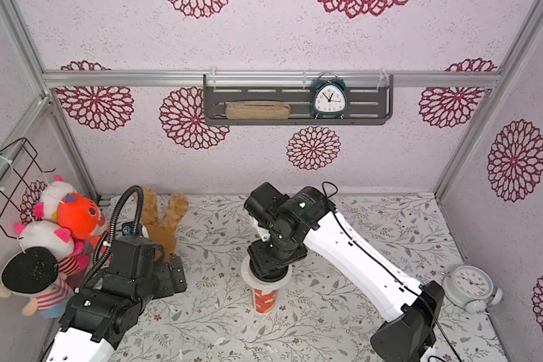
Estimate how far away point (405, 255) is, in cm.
109.0
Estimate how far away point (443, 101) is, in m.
1.024
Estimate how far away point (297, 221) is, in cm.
56.6
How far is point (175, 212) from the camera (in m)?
1.057
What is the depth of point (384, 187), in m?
1.278
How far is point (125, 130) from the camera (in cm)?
108.7
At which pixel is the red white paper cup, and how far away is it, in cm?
(265, 302), 89.9 cm
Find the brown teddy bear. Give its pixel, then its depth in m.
(162, 225), 1.054 m
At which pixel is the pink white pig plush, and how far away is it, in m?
(68, 252), 0.887 m
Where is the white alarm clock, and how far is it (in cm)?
(473, 289), 96.4 cm
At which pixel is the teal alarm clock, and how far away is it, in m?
(329, 98), 0.915 m
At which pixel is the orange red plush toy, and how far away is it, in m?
(71, 211), 0.884 m
